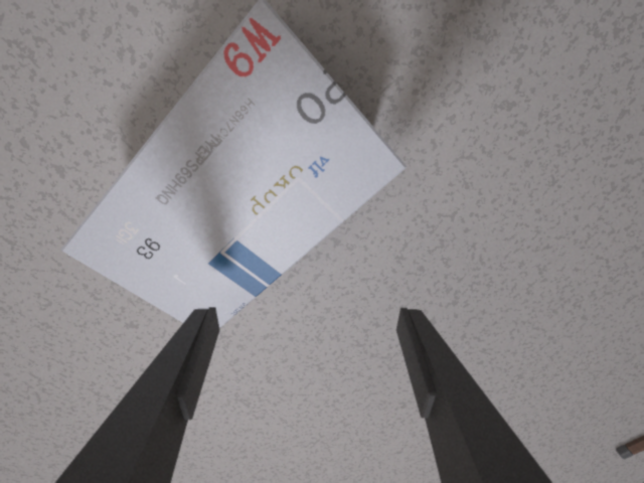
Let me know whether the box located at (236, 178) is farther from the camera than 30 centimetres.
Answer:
No.
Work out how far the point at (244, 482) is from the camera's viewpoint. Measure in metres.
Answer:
0.310 metres.
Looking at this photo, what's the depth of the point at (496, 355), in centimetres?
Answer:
24.5 centimetres.
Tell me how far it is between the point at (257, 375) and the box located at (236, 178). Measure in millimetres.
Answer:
176 millimetres.
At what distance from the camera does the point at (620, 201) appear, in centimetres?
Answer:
18.8 centimetres.
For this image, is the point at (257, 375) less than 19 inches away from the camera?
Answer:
Yes.
